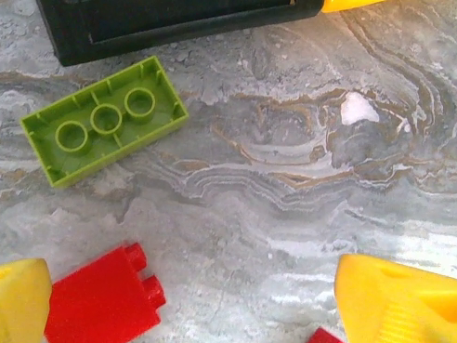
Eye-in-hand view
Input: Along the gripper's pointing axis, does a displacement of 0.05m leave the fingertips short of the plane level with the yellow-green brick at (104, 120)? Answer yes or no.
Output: yes
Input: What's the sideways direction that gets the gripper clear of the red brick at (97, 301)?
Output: right
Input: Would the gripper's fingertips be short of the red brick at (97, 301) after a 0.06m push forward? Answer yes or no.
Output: no
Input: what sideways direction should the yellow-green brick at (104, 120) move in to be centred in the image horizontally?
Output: right
